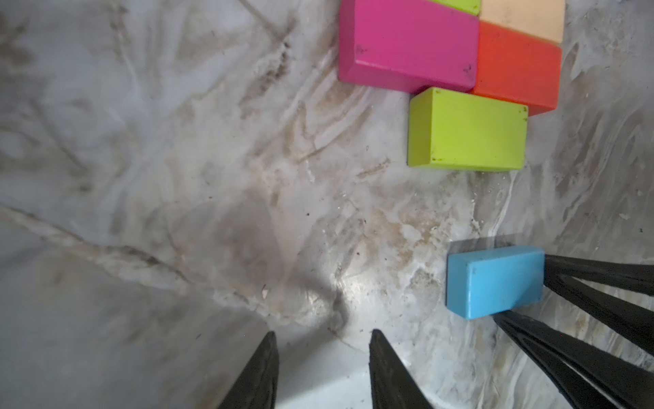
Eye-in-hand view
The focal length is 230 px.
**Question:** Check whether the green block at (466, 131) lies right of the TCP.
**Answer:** yes

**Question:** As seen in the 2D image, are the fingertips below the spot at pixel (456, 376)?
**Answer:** no

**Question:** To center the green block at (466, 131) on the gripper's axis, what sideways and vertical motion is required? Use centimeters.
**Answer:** 6 right, 7 up

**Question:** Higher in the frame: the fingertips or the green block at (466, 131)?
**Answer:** the green block at (466, 131)

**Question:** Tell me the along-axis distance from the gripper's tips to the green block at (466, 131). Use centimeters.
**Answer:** 4

